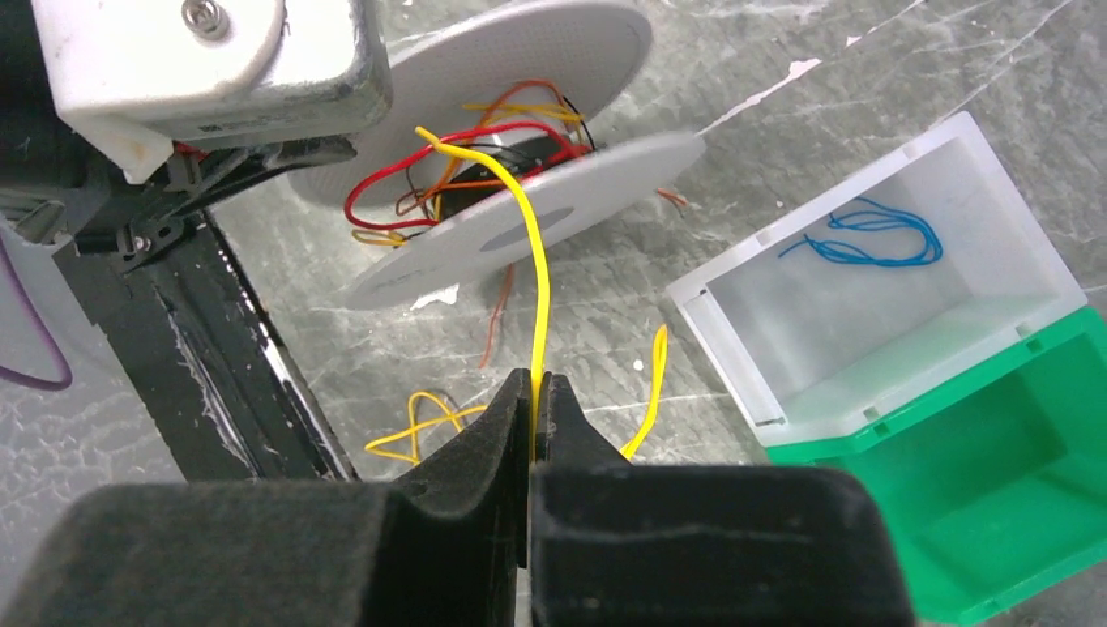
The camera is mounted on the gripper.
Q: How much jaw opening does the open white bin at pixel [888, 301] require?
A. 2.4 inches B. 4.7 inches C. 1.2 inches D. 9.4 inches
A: B. 4.7 inches
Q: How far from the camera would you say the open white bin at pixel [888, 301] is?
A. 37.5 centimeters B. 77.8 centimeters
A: A. 37.5 centimeters
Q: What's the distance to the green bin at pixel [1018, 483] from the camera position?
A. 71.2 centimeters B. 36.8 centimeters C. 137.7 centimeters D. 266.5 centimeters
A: B. 36.8 centimeters
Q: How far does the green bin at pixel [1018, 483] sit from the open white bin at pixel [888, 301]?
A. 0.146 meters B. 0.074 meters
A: A. 0.146 meters
